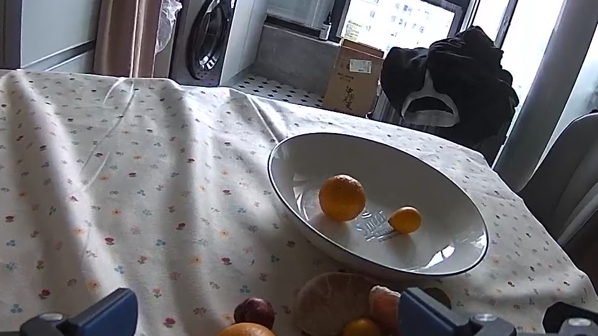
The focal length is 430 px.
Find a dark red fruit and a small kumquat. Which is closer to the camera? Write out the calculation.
Dark red fruit: at (254, 311), depth ≈ 24.8 cm
Small kumquat: at (405, 220), depth ≈ 37.0 cm
Comparison: 24.8 < 37.0
Closer to the camera: dark red fruit
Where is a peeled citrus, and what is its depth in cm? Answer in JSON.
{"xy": [331, 303], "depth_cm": 27.2}
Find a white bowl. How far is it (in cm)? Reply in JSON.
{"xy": [451, 203], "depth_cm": 39.9}
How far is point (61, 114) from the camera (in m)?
0.424
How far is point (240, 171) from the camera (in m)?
0.410
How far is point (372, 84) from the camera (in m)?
2.421
